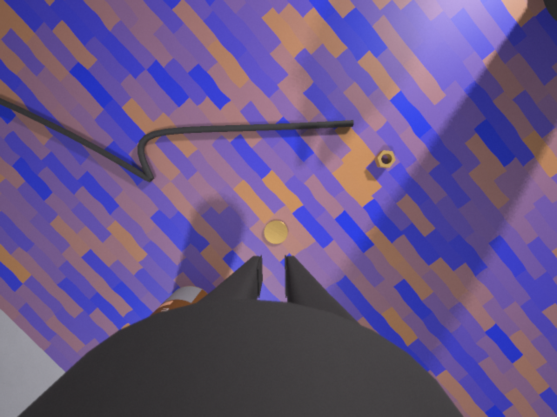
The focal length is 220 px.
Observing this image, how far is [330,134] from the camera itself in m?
0.230

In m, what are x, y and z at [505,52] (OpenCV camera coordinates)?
(0.222, -0.153, 0.217)

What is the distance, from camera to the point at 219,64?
0.225 metres

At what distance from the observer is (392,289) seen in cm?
24.5

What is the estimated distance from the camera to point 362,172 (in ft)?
0.764

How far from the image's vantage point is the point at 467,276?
242 mm

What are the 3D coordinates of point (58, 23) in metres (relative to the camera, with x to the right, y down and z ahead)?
(-0.224, -0.189, 0.225)

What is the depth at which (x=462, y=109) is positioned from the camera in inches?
8.81

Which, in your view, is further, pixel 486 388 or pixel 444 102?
pixel 486 388

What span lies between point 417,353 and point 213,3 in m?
0.432

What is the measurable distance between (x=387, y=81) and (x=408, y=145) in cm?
6.8

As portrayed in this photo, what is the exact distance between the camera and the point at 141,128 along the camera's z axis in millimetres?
234

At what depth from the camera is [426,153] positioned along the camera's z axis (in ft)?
0.752

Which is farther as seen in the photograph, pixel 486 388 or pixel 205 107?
pixel 486 388

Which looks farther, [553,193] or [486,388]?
[486,388]

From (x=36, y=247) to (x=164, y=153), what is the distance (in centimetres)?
18.5

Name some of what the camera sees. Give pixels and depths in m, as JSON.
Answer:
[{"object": "coin", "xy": [276, 232], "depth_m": 0.240}, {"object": "nut", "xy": [389, 156], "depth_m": 0.226}]

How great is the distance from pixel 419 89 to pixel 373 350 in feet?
0.888
